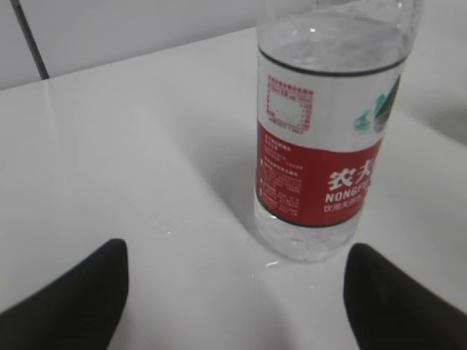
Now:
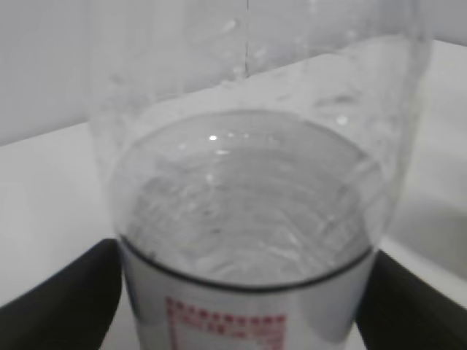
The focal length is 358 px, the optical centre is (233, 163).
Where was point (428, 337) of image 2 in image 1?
on the gripper
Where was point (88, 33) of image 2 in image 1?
out of view
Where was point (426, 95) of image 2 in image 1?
out of view
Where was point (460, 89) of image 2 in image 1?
out of view
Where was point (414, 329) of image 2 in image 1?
on the gripper
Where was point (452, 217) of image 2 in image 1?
out of view
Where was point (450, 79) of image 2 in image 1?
out of view
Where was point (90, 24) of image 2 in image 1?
out of view
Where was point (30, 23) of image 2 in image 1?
out of view
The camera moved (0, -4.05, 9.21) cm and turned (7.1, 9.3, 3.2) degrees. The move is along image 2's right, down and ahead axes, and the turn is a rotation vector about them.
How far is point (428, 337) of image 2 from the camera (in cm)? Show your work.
Same point in image 1: it moves with the camera, so can't triangulate
Estimated depth ≈ 7.7 cm
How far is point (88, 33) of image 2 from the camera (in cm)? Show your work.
Same point in image 1: out of view, so can't triangulate
Estimated depth ≈ 34.1 cm
